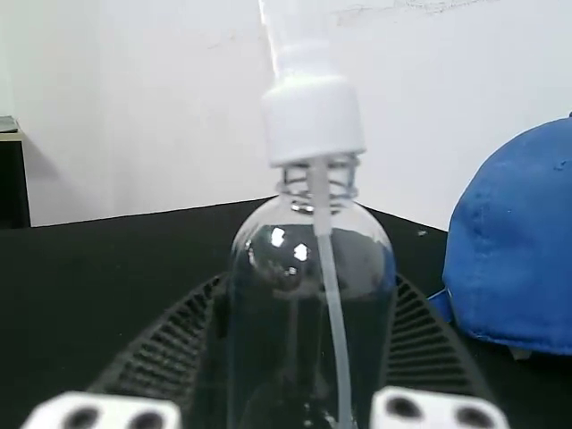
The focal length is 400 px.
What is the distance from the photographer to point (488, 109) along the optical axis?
0.41 meters

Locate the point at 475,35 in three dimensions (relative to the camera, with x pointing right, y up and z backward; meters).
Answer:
(0.193, 0.174, -0.402)

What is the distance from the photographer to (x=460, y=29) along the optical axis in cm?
41.1

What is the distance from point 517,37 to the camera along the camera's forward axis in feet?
1.24

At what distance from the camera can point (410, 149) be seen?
0.47m

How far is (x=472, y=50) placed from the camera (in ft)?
1.33

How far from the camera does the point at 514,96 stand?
1.281ft

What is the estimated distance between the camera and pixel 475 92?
41.4cm

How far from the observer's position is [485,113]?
411mm

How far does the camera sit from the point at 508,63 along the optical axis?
0.39 m
